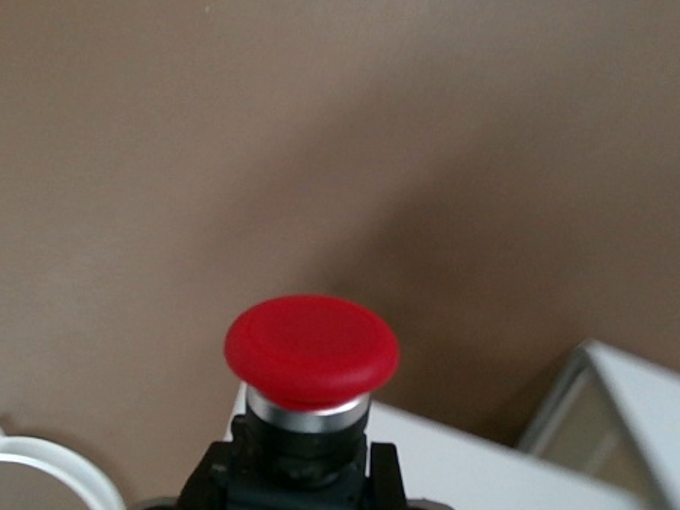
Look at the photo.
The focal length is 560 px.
What is the distance between the camera and the button near (310,346)? Reply in plain English.
Answer:
The distance between the lens and the button near (310,346) is 12.2 cm.
What's the camera depth reading for the spot at pixel (401,506)? Reply in plain English.
Answer:
Seen from the camera, the spot at pixel (401,506) lies at a depth of 12.0 cm.
Who's closer to the camera, the spot at pixel (329,302) or the spot at pixel (509,63)? Reply in plain English.
Answer:
In the depth comparison of the spot at pixel (329,302) and the spot at pixel (509,63), the closer one is the spot at pixel (329,302).
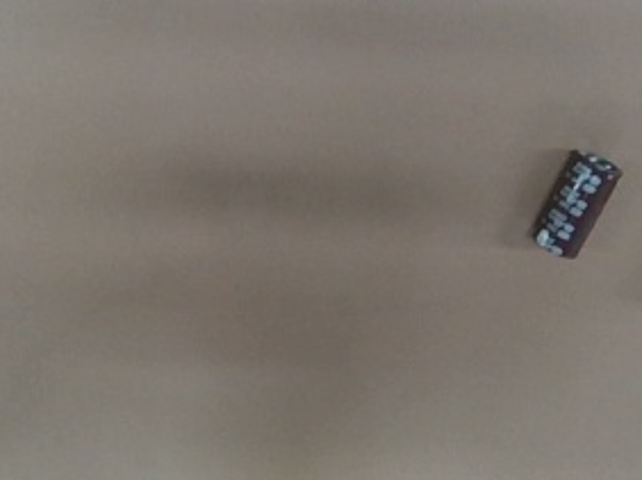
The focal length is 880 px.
What is the distance between the camera and the spot at pixel (256,465)? Reply in plain English.
Answer:
The distance between the lens and the spot at pixel (256,465) is 63.7 cm.
What's the camera depth reading for the spot at pixel (194,192)? Reply in plain English.
Answer:
Seen from the camera, the spot at pixel (194,192) lies at a depth of 54.7 cm.
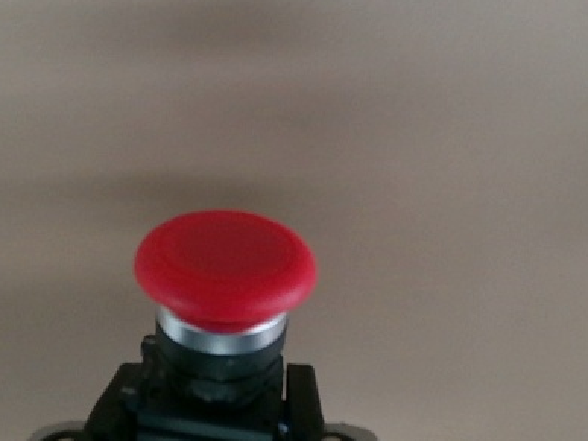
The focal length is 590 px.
What is the distance between the camera and the spot at pixel (505,295)? Reply in plain English.
Answer:
The distance between the lens and the spot at pixel (505,295) is 36.9 cm.
What's the camera depth reading for the spot at pixel (549,92)? Reply in plain English.
Answer:
Seen from the camera, the spot at pixel (549,92) lies at a depth of 31.7 cm.
